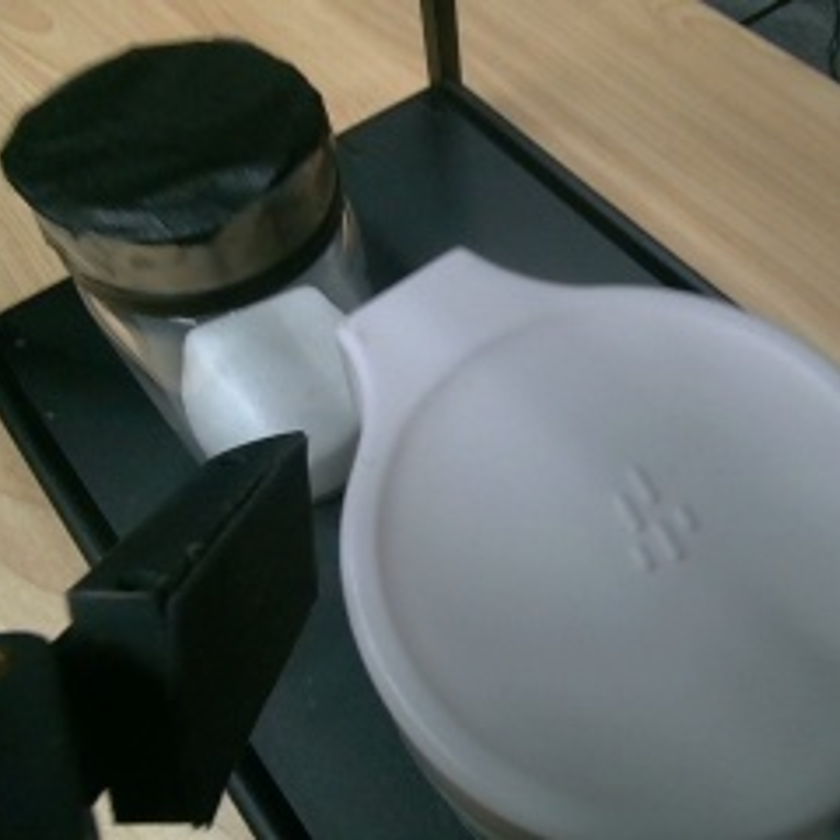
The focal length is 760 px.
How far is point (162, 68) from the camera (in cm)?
14.5
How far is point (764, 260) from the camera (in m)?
0.283
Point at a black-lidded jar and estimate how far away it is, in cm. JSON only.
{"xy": [166, 162], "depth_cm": 13.1}
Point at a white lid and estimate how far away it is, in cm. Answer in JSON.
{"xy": [645, 551], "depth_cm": 7.3}
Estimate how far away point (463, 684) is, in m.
0.066
